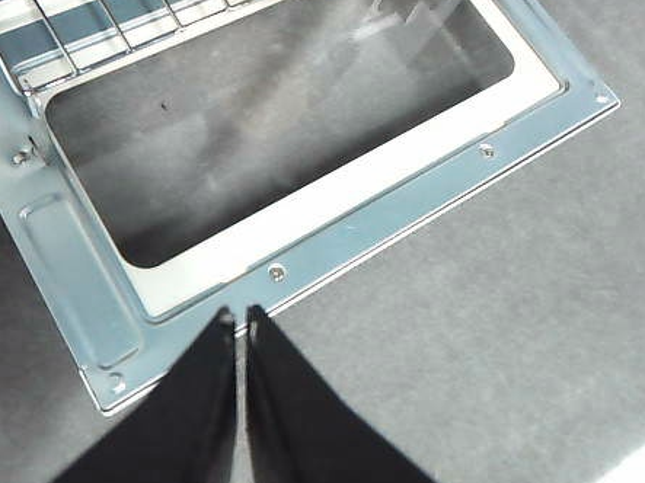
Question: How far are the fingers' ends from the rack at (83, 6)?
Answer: 210 mm.

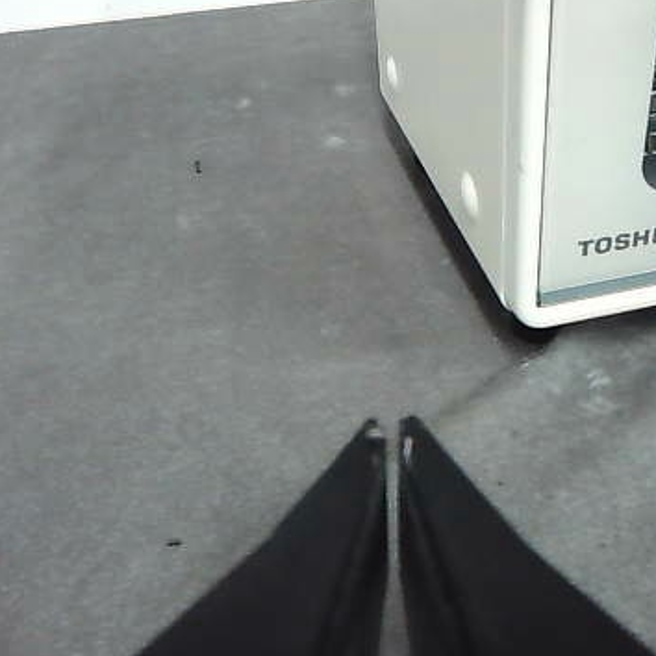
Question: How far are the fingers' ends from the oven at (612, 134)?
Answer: 147 mm.

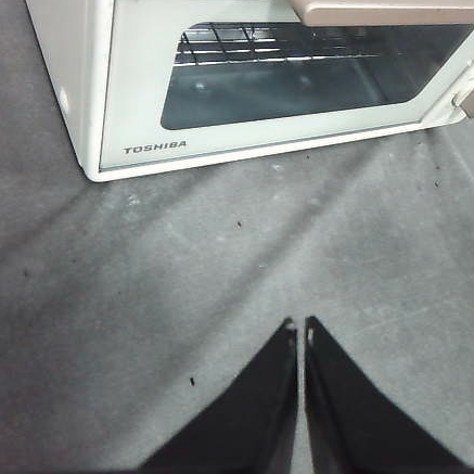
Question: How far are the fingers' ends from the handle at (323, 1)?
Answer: 156 mm.

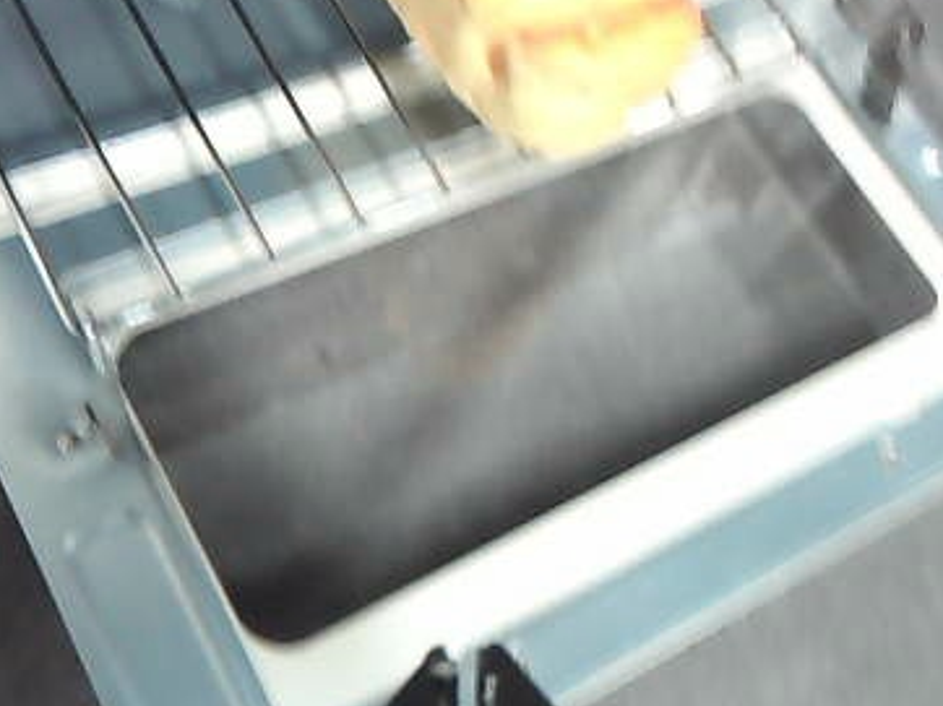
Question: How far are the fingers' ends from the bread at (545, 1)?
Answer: 176 mm.

